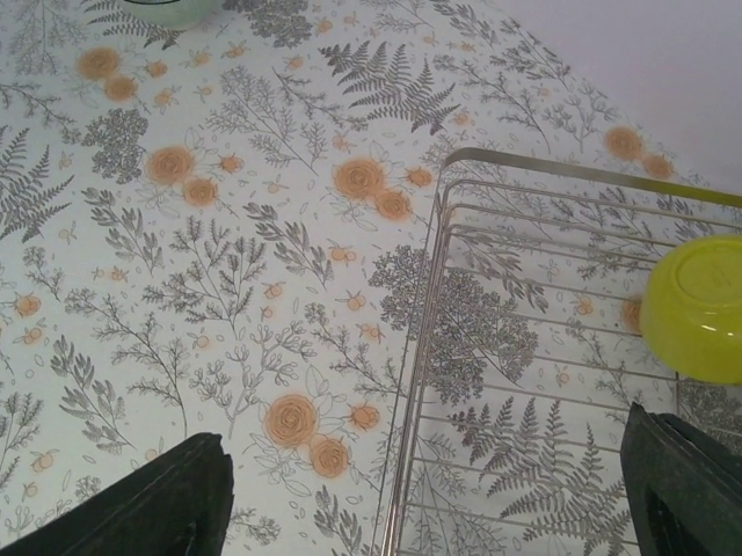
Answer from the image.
Operator: Does moving the rack near [533, 367] to the image centre require increasing its x-coordinate?
Robot: No
Operator: Would cropping away the right half of the photo leave the yellow-green bowl near [732, 315] in it?
Robot: No
Operator: Which vertical edge of the picture, left or right, is nearest to the yellow-green bowl near [732, 315]?
Robot: Right
